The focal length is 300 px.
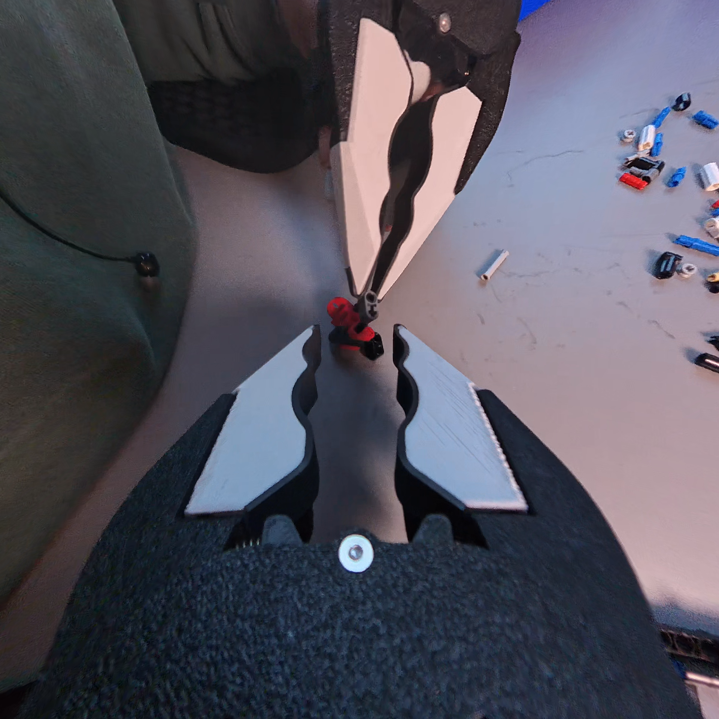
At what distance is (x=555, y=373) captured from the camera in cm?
16.7

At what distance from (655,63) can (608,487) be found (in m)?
0.32

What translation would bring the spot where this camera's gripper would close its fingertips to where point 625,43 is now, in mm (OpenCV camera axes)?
(216, -242, 92)

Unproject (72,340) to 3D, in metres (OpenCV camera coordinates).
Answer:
(-0.135, -0.009, 0.142)

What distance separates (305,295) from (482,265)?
0.12 metres

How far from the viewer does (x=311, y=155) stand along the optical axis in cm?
24.2

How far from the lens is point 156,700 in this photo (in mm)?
38

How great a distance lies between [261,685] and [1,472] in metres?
0.17

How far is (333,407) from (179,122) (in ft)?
0.87

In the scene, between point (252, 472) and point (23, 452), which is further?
point (23, 452)

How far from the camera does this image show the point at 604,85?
9.15 inches

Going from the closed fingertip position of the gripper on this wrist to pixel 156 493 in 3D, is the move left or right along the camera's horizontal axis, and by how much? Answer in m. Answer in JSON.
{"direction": "left", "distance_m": 0.044}

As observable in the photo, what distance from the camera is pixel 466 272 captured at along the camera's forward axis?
193 millimetres

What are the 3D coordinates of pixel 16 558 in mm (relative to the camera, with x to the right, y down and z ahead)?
(-175, 102, 154)

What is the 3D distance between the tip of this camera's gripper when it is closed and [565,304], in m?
0.13

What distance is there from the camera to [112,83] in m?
0.18

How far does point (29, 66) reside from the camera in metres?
0.13

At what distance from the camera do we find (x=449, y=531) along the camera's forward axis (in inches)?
2.29

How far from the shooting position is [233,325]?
197 millimetres

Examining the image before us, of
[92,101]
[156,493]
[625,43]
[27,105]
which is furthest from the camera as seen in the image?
[625,43]

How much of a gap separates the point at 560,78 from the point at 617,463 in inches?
11.44

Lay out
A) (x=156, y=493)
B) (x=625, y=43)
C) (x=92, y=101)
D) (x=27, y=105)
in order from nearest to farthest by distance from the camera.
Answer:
1. (x=156, y=493)
2. (x=27, y=105)
3. (x=92, y=101)
4. (x=625, y=43)

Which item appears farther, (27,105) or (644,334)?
(644,334)

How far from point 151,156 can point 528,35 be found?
324 mm

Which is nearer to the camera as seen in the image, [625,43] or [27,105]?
[27,105]

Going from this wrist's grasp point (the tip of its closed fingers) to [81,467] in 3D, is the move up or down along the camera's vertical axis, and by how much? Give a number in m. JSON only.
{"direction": "down", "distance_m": 0.073}

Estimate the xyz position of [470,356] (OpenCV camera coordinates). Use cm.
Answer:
(6.5, -0.2, 17.5)
